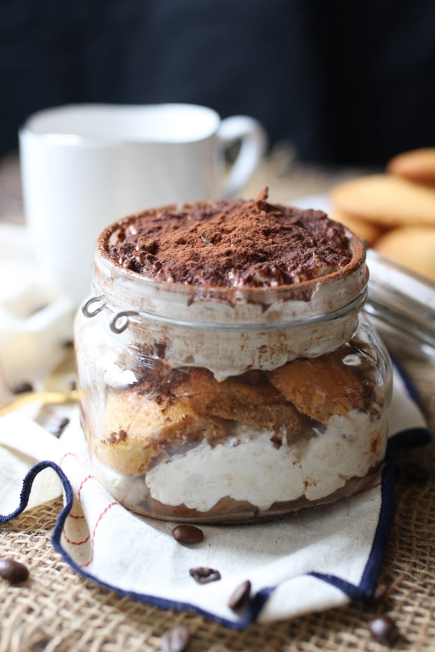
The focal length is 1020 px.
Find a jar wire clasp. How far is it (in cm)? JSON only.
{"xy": [117, 318], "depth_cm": 32.6}
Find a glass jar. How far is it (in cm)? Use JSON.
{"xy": [230, 391], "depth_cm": 32.0}
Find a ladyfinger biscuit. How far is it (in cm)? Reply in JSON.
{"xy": [239, 402], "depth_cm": 32.0}
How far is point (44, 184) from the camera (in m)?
0.451
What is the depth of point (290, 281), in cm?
32.4
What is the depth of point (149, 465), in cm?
32.6
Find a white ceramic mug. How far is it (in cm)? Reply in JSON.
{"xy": [121, 172], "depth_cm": 44.5}
